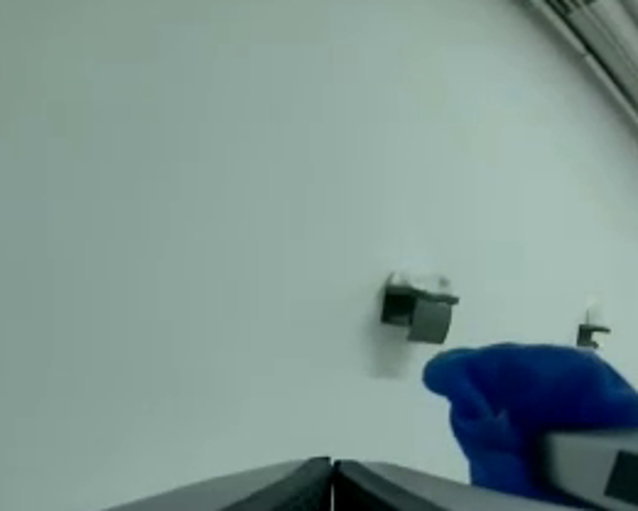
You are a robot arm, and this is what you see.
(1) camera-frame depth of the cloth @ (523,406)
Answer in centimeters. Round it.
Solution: From the lens, the cloth @ (523,406) is about 14 cm away.
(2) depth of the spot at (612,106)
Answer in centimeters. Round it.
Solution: The spot at (612,106) is at a depth of 182 cm.
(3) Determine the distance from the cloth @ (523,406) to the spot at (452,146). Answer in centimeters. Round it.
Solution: As the crow flies, the cloth @ (523,406) to the spot at (452,146) is 109 cm.
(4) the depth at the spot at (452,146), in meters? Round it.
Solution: In this image, the depth of the spot at (452,146) is roughly 1.10 m.
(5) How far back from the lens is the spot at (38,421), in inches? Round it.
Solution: The range from the camera to the spot at (38,421) is 22 in.
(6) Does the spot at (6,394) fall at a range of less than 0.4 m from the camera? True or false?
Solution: false
